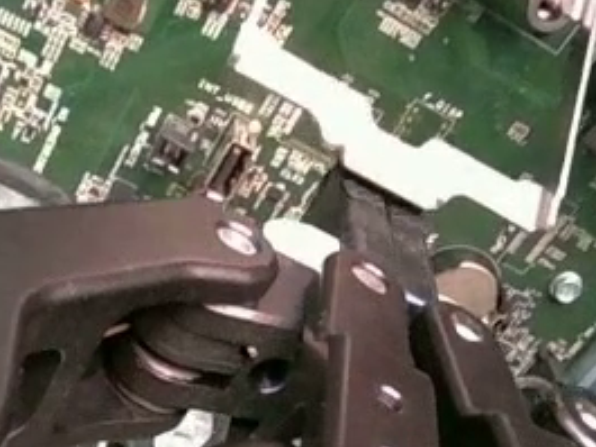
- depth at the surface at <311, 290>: 12 cm
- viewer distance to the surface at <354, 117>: 20 cm
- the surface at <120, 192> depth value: 21 cm
